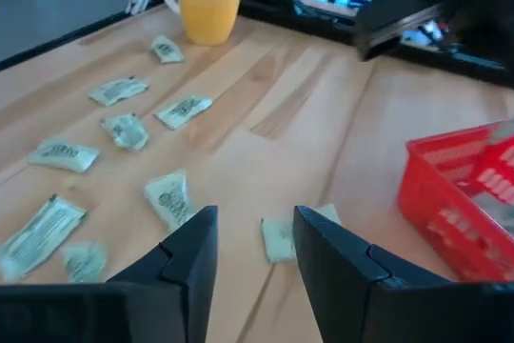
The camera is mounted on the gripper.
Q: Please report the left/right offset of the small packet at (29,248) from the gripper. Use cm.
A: left 13.9 centimetres
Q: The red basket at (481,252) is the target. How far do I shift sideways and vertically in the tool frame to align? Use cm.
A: right 13.9 centimetres / down 5.5 centimetres
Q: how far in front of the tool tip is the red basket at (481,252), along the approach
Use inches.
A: roughly 2.3 inches
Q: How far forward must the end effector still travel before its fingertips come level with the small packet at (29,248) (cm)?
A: roughly 6.8 centimetres
